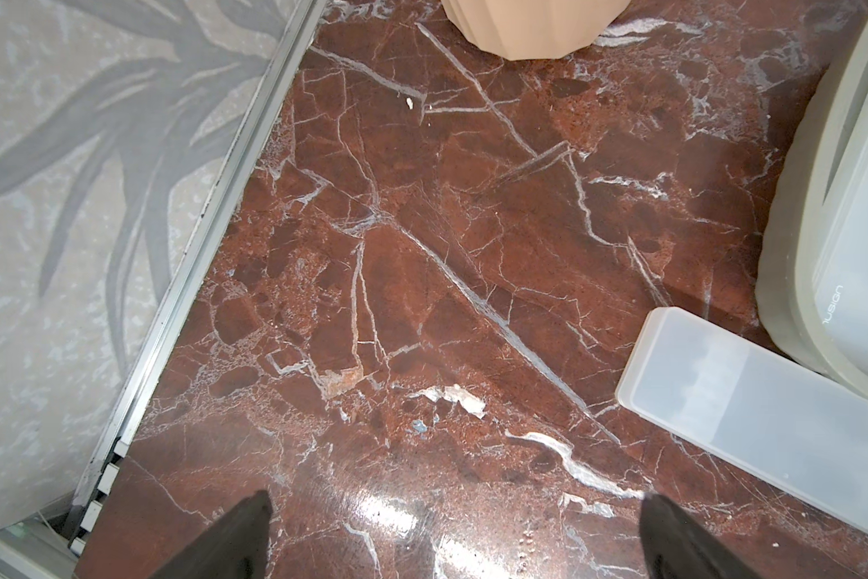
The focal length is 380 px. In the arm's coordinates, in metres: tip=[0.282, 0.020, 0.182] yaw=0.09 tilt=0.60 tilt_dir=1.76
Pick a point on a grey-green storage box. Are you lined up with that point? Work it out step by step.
Grey-green storage box: at (790, 229)
Where the gripper would land if lowered vertically: (468, 411)
Error right in the picture ≈ 0.186 m
Error up in the picture ≈ 0.102 m
Picture right, in the arm's axes = (cos(yaw), sin(yaw)) = (cos(0.09), sin(0.09)) = (0.996, 0.090)
Picture up, in the arm's axes = (-sin(yaw), cos(yaw)) = (-0.090, 0.996)
Move = error right × picture right + error up × picture up = 0.186 × (0.996, 0.090) + 0.102 × (-0.090, 0.996) = (0.176, 0.118) m
Target = tip + move = (0.282, 0.020) + (0.176, 0.118) = (0.458, 0.138) m
Length of the move = √(0.176² + 0.118²) = 0.212 m
Lined up (within 0.02 m)? 0.212 ≥ 0.02, so no
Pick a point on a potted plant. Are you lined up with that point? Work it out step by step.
Potted plant: at (533, 7)
Where the gripper would land if lowered vertically: (468, 411)
Error right in the picture ≈ 0.044 m
Error up in the picture ≈ 0.229 m
Picture right, in the arm's axes = (cos(yaw), sin(yaw)) = (cos(0.09), sin(0.09)) = (0.996, 0.090)
Picture up, in the arm's axes = (-sin(yaw), cos(yaw)) = (-0.090, 0.996)
Move = error right × picture right + error up × picture up = 0.044 × (0.996, 0.090) + 0.229 × (-0.090, 0.996) = (0.023, 0.232) m
Target = tip + move = (0.282, 0.020) + (0.023, 0.232) = (0.305, 0.252) m
Length of the move = √(0.023² + 0.232²) = 0.233 m
Lined up (within 0.02 m)? 0.233 ≥ 0.02, so no
